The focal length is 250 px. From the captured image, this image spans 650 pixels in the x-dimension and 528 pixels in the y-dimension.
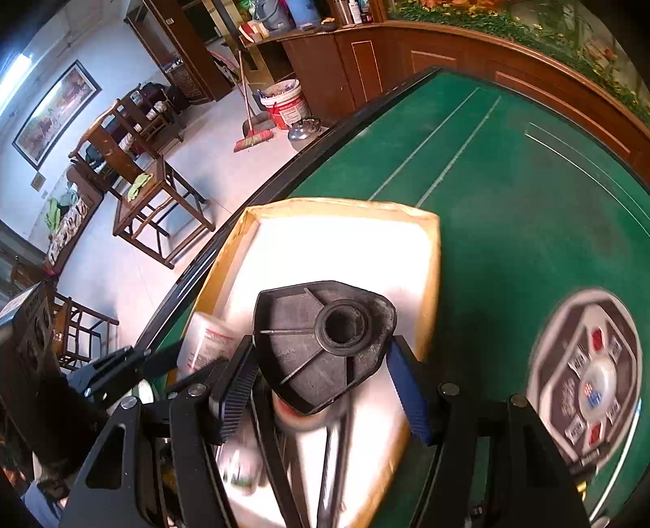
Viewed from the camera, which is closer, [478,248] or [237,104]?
[478,248]

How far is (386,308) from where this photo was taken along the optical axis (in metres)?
0.112

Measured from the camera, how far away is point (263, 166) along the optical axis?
154.4 cm

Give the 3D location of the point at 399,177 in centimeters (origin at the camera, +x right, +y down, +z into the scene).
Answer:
(8.1, -10.2, 24.5)

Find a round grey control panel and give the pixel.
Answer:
(585, 378)

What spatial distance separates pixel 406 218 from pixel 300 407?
0.146m

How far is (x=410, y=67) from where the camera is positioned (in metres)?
0.854

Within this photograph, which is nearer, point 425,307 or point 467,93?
point 425,307

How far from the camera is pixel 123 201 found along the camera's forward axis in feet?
3.675

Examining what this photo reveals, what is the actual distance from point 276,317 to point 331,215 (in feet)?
0.384

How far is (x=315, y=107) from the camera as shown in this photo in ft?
4.626

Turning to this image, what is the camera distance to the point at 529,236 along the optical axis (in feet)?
0.585

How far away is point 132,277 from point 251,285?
194.2 cm

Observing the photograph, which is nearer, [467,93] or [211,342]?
[211,342]

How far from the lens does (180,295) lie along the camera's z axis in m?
0.255

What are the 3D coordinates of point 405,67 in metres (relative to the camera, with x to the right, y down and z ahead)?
(0.403, -1.012, 0.865)

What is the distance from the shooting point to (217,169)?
173.3cm

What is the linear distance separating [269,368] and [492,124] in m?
0.392
